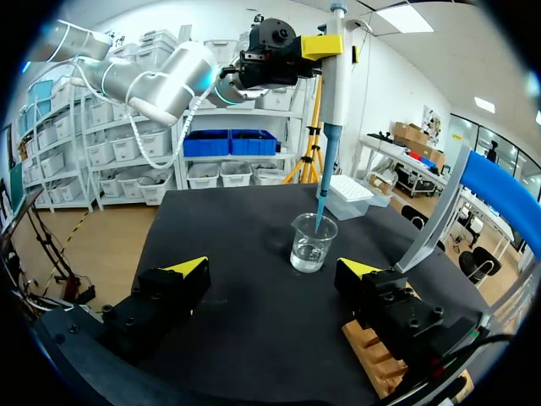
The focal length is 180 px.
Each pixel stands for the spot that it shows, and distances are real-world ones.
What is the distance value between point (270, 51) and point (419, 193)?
388.7cm

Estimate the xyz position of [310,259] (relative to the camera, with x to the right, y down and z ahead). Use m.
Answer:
(0.056, 0.095, 0.259)

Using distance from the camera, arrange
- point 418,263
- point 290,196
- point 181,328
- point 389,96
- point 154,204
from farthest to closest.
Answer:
point 389,96, point 154,204, point 290,196, point 418,263, point 181,328

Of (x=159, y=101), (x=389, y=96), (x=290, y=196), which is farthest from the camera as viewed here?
(x=389, y=96)

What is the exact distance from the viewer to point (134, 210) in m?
1.479

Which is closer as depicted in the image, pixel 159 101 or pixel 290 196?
pixel 159 101

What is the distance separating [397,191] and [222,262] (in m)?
3.291

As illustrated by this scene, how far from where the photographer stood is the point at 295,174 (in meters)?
1.971

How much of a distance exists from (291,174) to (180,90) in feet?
4.893

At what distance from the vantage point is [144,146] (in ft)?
4.274

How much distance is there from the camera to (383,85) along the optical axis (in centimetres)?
211.2

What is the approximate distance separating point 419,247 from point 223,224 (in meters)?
0.401

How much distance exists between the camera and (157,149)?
4.490ft

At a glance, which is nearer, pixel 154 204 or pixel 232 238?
pixel 232 238

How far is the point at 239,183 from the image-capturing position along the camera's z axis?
5.554 feet

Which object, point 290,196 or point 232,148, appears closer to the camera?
point 290,196

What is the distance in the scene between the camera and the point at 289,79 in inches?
8.18

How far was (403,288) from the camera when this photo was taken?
6.3 centimetres

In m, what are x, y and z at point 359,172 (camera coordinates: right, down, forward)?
(1.483, -0.424, 2.826)

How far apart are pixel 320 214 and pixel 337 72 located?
182mm

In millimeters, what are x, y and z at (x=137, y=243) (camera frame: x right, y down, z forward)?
(-1138, 381, 1127)

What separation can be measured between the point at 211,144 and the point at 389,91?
9.743ft

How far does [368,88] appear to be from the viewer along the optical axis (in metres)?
2.100
